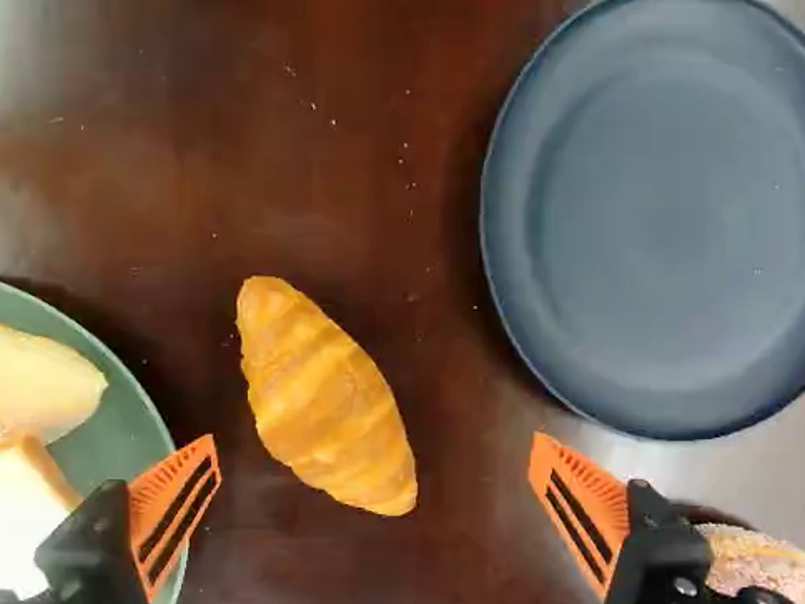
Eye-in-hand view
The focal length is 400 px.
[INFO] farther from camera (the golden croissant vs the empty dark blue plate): the empty dark blue plate
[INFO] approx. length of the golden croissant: 12.1 centimetres
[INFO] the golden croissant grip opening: 6.6 centimetres
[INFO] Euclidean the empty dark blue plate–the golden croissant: 23.6 centimetres
